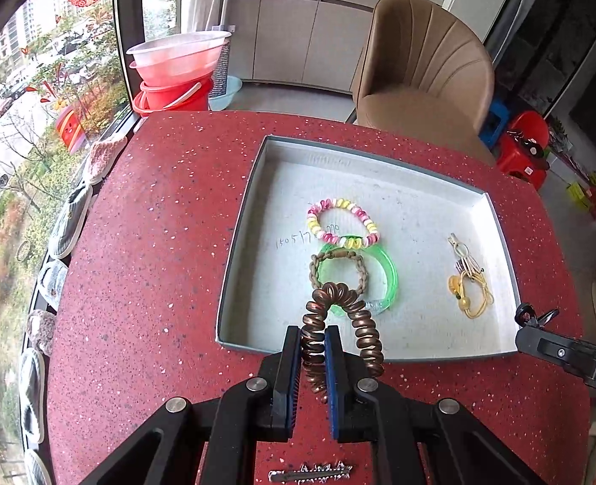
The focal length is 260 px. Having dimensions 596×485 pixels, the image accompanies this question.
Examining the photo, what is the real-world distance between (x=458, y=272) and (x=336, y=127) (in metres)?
0.26

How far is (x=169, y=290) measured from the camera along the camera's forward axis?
20.3 cm

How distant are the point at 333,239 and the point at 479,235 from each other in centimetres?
21.1

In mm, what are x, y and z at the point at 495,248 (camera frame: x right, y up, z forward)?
(240, -2, 253)

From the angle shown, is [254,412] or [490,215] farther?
[490,215]

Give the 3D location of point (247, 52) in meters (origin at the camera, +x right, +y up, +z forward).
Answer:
(-0.296, 1.074, 1.169)

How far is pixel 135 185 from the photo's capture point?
254 mm

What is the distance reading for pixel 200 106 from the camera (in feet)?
2.82

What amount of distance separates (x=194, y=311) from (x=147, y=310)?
0.04 m

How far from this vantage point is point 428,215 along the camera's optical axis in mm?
281

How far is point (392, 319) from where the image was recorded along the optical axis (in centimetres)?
21.2

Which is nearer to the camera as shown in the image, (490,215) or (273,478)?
(273,478)

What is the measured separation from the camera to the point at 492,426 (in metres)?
0.16

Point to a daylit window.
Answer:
(35,103)

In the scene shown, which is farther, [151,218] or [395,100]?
[395,100]

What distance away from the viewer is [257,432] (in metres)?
0.06

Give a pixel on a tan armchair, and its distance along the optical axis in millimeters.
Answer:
(425, 69), 751 millimeters

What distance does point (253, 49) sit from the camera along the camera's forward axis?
115.9cm

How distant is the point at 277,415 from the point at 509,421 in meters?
0.29

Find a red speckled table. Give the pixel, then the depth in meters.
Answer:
[149,239], 0.225 meters
